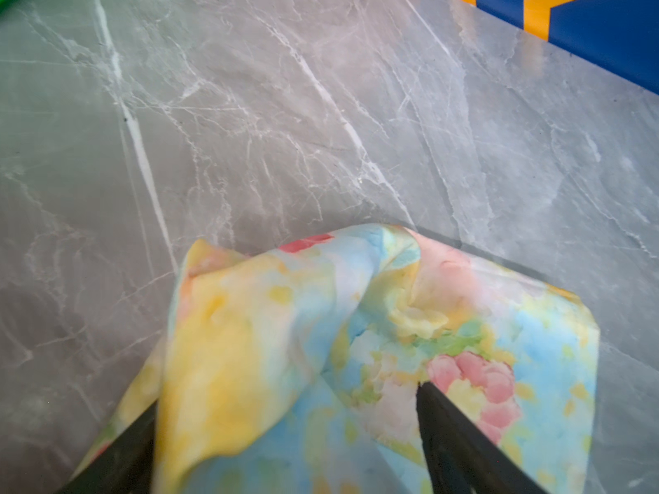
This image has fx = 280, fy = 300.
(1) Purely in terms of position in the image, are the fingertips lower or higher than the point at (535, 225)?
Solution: lower
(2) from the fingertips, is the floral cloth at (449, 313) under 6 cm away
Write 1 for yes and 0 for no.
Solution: 0
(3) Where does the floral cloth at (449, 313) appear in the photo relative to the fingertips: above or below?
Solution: above
